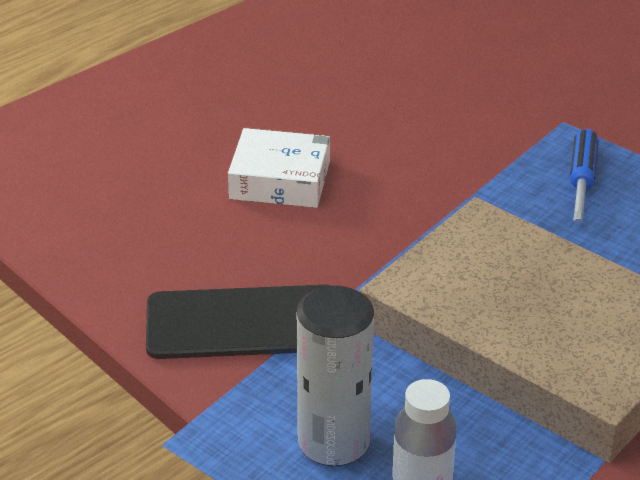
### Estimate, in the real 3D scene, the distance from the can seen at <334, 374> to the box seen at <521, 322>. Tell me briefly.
It's about 19.5 cm.

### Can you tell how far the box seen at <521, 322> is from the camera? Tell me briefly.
Looks like 120.5 cm.

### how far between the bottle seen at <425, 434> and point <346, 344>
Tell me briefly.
Around 8.1 cm.

